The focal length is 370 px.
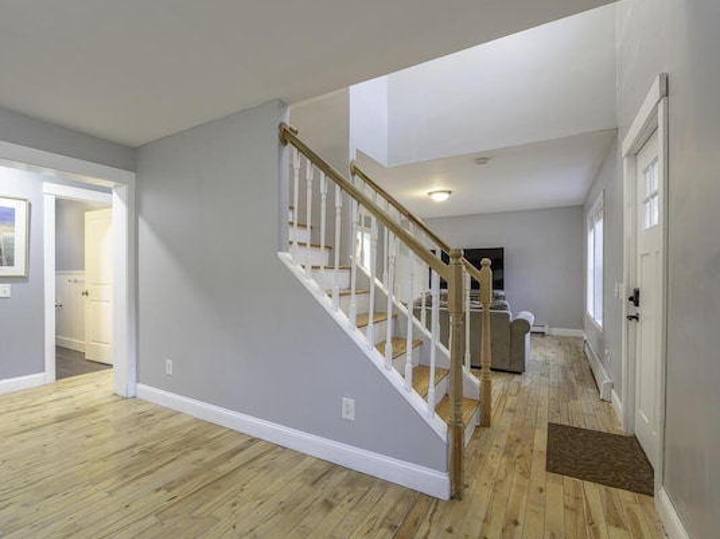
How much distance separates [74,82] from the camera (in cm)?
204

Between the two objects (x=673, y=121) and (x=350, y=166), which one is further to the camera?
(x=350, y=166)

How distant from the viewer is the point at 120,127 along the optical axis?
8.77 feet

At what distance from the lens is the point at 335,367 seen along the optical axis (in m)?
2.14

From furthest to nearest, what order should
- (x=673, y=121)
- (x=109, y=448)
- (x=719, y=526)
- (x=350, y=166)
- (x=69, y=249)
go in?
(x=69, y=249) > (x=350, y=166) > (x=109, y=448) > (x=673, y=121) > (x=719, y=526)

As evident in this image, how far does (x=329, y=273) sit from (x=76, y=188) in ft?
10.0

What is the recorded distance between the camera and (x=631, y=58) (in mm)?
2672

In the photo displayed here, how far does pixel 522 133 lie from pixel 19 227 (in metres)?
4.72

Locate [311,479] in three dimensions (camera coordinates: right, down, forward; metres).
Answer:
(-0.27, 1.14, 1.96)

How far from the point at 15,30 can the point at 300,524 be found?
2.60 m

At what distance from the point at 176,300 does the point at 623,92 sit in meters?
3.72

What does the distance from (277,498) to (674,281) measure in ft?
6.83

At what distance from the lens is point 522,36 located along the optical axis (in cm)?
340

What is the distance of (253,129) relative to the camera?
2455 mm

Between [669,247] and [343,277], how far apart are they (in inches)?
75.3

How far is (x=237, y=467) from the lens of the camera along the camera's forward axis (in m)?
2.06

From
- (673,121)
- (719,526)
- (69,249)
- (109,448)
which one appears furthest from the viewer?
(69,249)

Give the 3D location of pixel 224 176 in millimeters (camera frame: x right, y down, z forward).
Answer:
(-983, -665, 2584)

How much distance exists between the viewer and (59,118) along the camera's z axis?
249cm

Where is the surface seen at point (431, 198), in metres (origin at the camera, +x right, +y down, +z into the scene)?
(1.06, -1.08, 5.72)

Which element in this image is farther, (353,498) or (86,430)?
(86,430)

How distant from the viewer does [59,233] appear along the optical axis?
4.86 m

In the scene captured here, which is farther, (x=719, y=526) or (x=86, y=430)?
(x=86, y=430)
